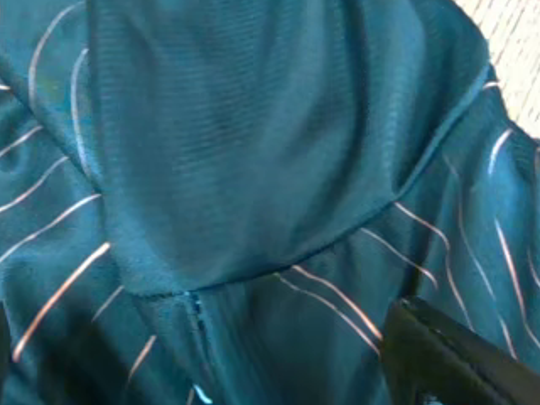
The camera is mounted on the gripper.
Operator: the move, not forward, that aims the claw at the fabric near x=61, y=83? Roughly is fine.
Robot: Left 35 millimeters / up 21 millimeters
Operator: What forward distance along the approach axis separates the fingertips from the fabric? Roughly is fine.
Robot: 63 millimeters
